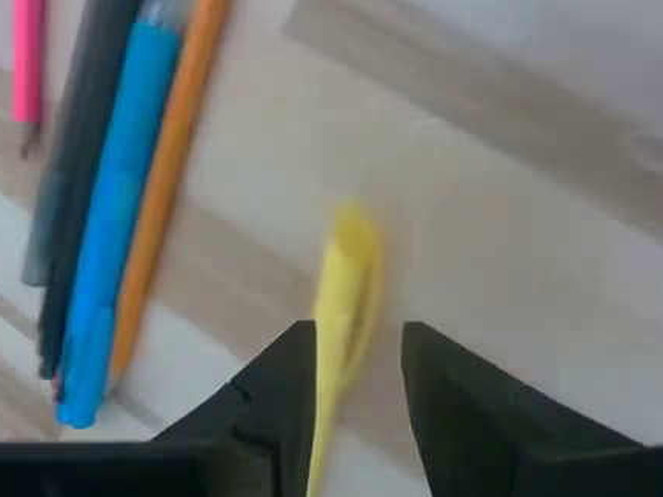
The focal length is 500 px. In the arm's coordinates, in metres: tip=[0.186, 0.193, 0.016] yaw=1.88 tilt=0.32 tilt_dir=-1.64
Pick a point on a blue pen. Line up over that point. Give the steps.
Blue pen: pixel (116, 219)
Spot straight below the gripper: (386, 295)
Gap right in the image ≈ -0.079 m
Gap up in the image ≈ 0.019 m
Image right, in the arm's axes = (cos(yaw), sin(yaw)) = (cos(1.88), sin(1.88)) = (-0.304, 0.953)
Image up, in the arm's axes = (-sin(yaw), cos(yaw)) = (-0.953, -0.304)
Move = gap right · image right + gap up · image up = -0.079 · (-0.304, 0.953) + 0.019 · (-0.953, -0.304) = (0.006, -0.081) m
Goal = tip + move = (0.186, 0.193) + (0.006, -0.081) = (0.192, 0.112) m
Length of the move = √(0.006² + (-0.081)²) = 0.081 m
Lined up before the move (within 0.02 m)? 0.081 ≥ 0.02, so no
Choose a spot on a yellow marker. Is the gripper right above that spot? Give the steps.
Yellow marker: pixel (343, 306)
Spot straight below the gripper: (386, 295)
Gap right in the image ≈ -0.010 m
Gap up in the image ≈ -0.003 m
Image right, in the arm's axes = (cos(yaw), sin(yaw)) = (cos(1.88), sin(1.88)) = (-0.304, 0.953)
Image up, in the arm's axes = (-sin(yaw), cos(yaw)) = (-0.953, -0.304)
Move = gap right · image right + gap up · image up = -0.010 · (-0.304, 0.953) + (-0.003) · (-0.953, -0.304) = (0.006, -0.009) m
Goal = tip + move = (0.186, 0.193) + (0.006, -0.009) = (0.192, 0.184) m
Length of the move = √(0.006² + (-0.009)²) = 0.011 m
Lined up (within 0.02 m)? 0.011 < 0.02, so yes
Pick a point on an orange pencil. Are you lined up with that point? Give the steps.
Orange pencil: pixel (176, 150)
Spot straight below the gripper: (386, 295)
Gap right in the image ≈ -0.061 m
Gap up in the image ≈ 0.038 m
Image right, in the arm's axes = (cos(yaw), sin(yaw)) = (cos(1.88), sin(1.88)) = (-0.304, 0.953)
Image up, in the arm's axes = (-sin(yaw), cos(yaw)) = (-0.953, -0.304)
Move = gap right · image right + gap up · image up = -0.061 · (-0.304, 0.953) + 0.038 · (-0.953, -0.304) = (-0.018, -0.070) m
Goal = tip + move = (0.186, 0.193) + (-0.018, -0.070) = (0.168, 0.123) m
Length of the move = √((-0.018)² + (-0.070)²) = 0.072 m
Lined up (within 0.02 m)? 0.072 ≥ 0.02, so no
